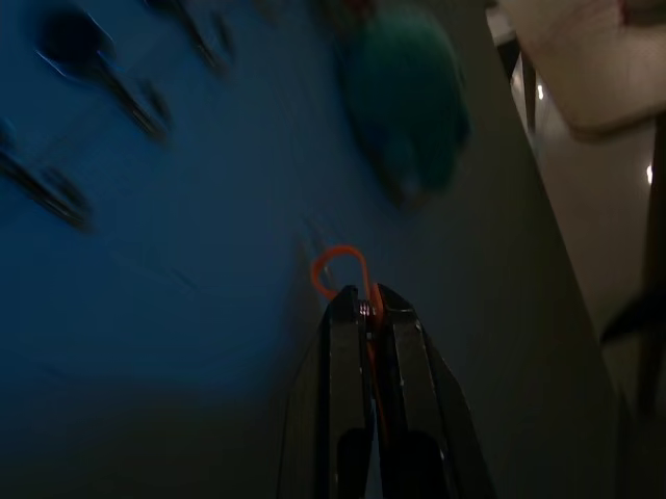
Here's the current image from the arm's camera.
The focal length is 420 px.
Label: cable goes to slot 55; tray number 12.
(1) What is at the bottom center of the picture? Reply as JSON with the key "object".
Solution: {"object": "black gripper jaws"}
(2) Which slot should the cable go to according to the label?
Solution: The cable should go to slot 55.
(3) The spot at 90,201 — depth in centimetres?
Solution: 11.1 centimeters
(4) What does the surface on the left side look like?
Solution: A dimly lit blue surface
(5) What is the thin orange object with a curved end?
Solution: It is a thin, bendy orange strand, like a cord or cable, with its end curled into a hook.
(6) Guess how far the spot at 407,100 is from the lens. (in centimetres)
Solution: 20.2 centimeters
